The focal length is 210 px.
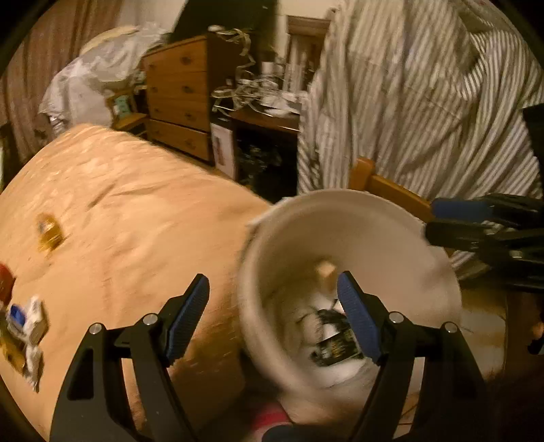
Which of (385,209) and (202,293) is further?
(385,209)

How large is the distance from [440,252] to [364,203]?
13.0cm

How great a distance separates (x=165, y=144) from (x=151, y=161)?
136.7 cm

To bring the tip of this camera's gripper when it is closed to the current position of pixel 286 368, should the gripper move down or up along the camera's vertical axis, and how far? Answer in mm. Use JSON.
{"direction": "down", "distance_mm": 75}

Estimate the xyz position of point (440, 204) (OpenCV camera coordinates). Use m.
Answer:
(0.144, -0.017, 0.138)

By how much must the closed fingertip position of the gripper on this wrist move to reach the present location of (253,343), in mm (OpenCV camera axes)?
(-18, 65, 24)

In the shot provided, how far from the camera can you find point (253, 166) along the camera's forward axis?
3.049 ft

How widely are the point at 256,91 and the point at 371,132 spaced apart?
64.1 cm

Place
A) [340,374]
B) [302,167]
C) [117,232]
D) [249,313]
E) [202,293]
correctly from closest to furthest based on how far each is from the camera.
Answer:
[202,293], [249,313], [117,232], [340,374], [302,167]

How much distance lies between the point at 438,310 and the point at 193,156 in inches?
59.51

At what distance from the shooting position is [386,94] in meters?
0.466

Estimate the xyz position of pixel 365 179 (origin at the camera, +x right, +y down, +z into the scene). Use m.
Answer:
(0.162, -0.080, 0.341)

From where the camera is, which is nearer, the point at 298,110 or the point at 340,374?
the point at 340,374

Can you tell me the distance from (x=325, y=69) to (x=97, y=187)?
732 millimetres

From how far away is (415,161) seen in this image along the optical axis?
538mm

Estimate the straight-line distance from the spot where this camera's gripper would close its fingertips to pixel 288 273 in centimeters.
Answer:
20.8

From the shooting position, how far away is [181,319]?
76mm

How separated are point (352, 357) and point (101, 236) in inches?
16.90

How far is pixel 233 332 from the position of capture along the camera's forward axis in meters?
0.193

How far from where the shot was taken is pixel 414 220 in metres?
0.241

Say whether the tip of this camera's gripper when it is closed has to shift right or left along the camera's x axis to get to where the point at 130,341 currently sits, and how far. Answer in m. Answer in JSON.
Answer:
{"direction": "left", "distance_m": 0.054}

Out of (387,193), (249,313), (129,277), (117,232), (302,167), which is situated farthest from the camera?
(302,167)

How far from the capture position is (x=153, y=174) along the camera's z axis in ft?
1.018

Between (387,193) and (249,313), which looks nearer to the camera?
(249,313)

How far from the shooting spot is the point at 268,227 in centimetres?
21.7

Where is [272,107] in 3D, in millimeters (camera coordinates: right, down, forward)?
(-10, -533, 851)

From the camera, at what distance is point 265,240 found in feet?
0.686
